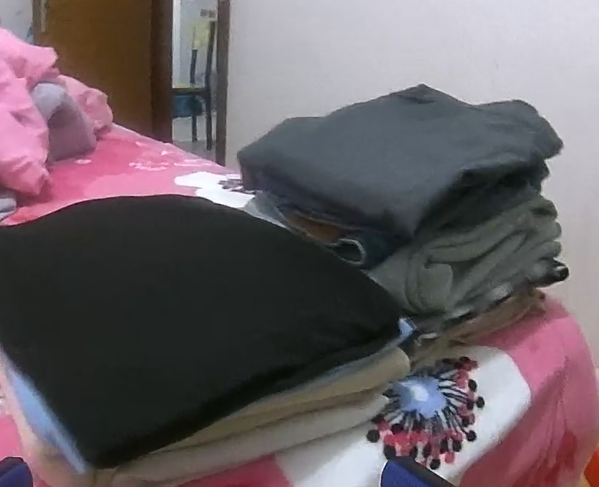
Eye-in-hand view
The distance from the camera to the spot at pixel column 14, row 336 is 26 cm.
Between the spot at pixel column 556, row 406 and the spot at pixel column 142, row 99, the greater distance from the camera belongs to the spot at pixel column 142, row 99.
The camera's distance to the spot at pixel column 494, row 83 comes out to 127 cm.
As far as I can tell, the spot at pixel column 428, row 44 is 139 cm from the camera.
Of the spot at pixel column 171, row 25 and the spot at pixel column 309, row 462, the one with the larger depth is the spot at pixel column 171, row 25.
